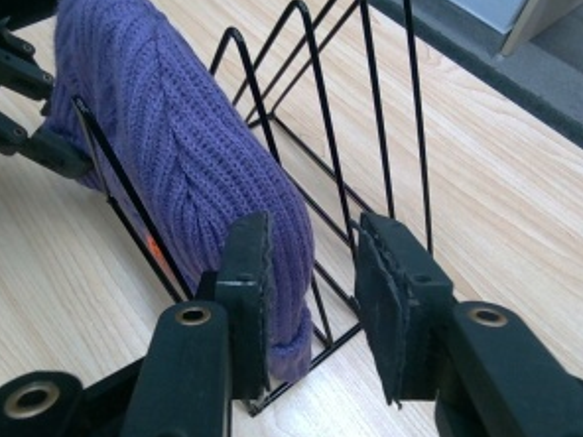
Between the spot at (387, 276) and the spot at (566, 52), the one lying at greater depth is the spot at (566, 52).
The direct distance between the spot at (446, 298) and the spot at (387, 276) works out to 1.3 cm.
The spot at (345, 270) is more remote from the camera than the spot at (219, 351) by 24.7 cm.
